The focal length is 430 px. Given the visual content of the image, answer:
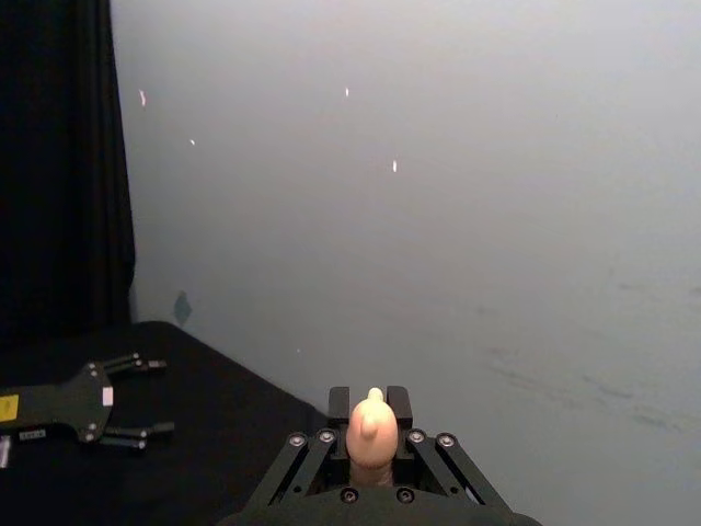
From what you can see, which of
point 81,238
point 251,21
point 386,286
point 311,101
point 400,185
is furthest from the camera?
point 81,238

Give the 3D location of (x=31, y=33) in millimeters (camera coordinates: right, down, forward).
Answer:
(-606, -440, 818)

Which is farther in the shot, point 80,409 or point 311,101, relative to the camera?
point 311,101

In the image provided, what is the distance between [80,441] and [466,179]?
42.9 centimetres

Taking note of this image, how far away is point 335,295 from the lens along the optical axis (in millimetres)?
589

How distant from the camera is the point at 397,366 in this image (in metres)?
0.538

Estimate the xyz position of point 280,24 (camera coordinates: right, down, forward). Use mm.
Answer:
(-93, -329, 591)

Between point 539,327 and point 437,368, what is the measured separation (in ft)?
0.430

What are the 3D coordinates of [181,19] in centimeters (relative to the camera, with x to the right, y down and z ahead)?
(-28.8, -42.2, 73.9)

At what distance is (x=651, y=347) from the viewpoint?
0.361 metres

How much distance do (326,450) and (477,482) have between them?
43 millimetres

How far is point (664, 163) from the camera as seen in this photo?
1.111 feet

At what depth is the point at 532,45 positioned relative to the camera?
0.389m

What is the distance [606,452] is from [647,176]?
250 millimetres

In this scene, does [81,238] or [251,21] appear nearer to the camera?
[251,21]

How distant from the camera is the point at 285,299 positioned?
25.92 inches

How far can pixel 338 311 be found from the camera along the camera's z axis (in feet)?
1.935

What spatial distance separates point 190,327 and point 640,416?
0.748 metres

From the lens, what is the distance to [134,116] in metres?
0.888

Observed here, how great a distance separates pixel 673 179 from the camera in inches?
13.24

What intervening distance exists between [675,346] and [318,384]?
1.434 ft

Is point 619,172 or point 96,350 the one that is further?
point 96,350

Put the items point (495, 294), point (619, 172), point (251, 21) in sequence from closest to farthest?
1. point (619, 172)
2. point (495, 294)
3. point (251, 21)
